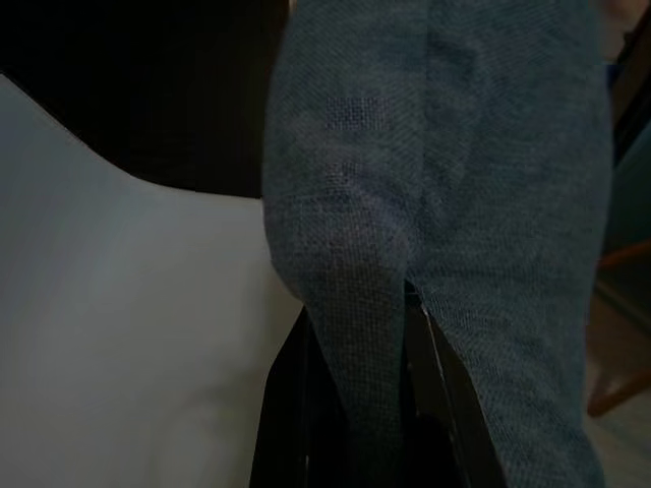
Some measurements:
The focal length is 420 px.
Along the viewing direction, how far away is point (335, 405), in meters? approximately 0.071 m
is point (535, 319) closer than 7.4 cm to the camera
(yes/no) no
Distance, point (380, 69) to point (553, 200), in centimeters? approximately 6.8 cm
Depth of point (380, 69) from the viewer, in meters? approximately 0.102 m
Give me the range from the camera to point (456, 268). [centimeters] approximately 11.2 cm
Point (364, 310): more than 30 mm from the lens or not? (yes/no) yes
